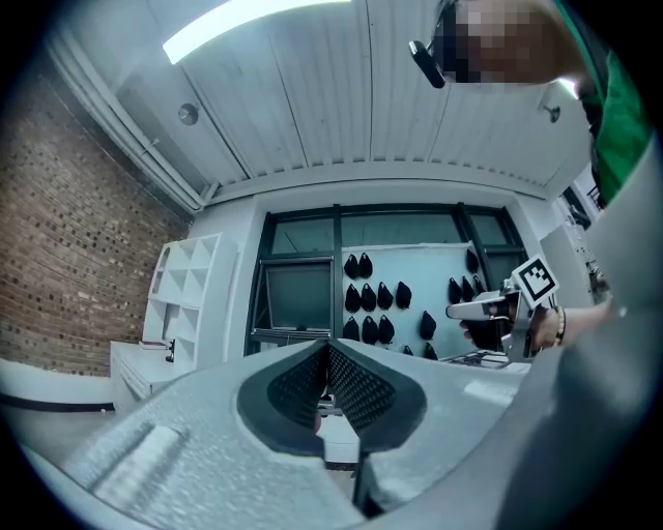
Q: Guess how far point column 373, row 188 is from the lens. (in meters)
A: 1.671 meters
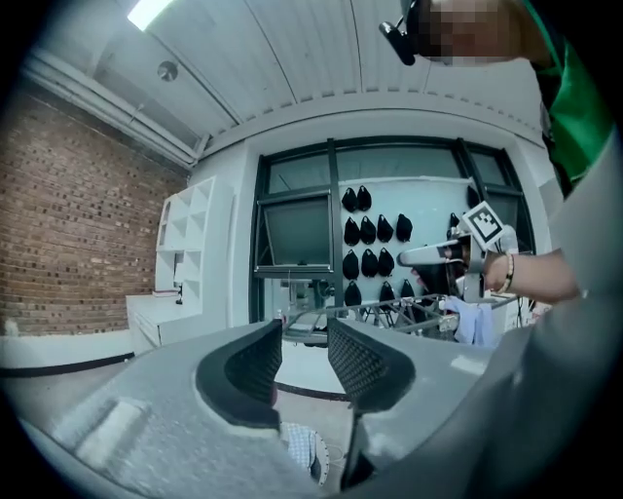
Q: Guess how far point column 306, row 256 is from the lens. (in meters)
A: 1.678 meters
